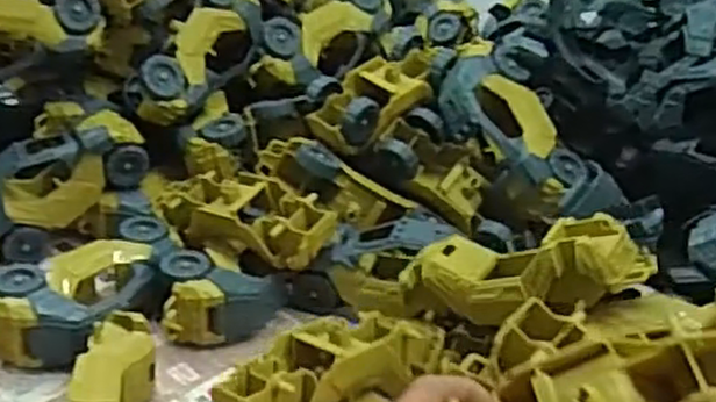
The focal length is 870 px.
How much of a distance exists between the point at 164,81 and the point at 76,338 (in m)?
0.250

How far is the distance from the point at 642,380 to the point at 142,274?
0.402 metres

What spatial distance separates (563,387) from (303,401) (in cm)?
17.3

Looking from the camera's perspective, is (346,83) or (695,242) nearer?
(695,242)

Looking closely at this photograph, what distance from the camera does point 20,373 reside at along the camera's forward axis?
63.6 cm

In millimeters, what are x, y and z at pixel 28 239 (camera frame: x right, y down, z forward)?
(-286, 34, 747)

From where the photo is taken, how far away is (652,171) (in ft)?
2.499

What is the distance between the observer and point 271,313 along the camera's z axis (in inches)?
27.66

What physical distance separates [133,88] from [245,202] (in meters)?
0.180

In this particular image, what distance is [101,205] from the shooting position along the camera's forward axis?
0.760m

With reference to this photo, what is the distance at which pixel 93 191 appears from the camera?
0.756 m

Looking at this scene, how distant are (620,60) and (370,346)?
436 mm

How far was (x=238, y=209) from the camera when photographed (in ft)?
2.287

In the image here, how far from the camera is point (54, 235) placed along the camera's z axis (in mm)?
756

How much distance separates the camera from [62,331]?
2.024 feet

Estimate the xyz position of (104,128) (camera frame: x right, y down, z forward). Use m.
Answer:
(-0.219, -0.062, 0.745)

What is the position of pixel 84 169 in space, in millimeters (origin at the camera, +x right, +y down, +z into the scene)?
(-237, -27, 746)

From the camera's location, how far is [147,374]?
60.0 centimetres

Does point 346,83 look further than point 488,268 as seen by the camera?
Yes

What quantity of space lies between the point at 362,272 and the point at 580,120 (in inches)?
11.05
